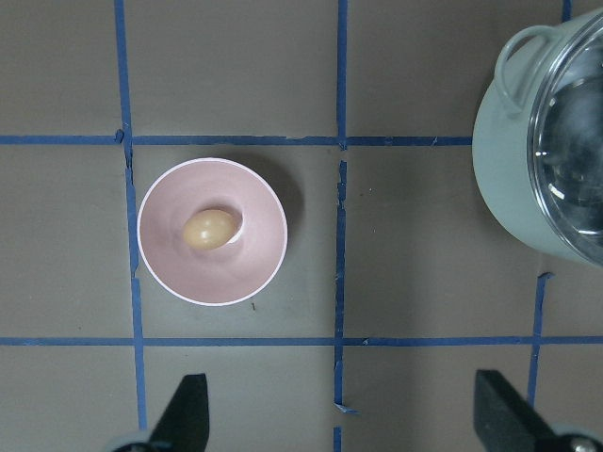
- the egg near (x=209, y=229) grasp width: 2.2 inches
- measured depth of the egg near (x=209, y=229): 18.3 inches
